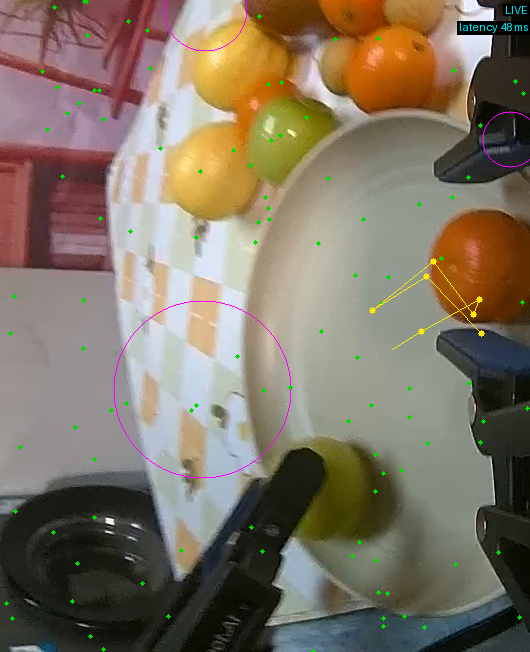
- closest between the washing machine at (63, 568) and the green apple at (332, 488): the green apple
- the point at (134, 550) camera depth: 123 centimeters
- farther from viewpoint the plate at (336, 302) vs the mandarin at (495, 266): the plate
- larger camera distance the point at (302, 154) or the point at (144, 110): the point at (144, 110)
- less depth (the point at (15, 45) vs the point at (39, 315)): the point at (15, 45)
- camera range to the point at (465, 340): 12 centimeters
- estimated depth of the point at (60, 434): 130 centimeters
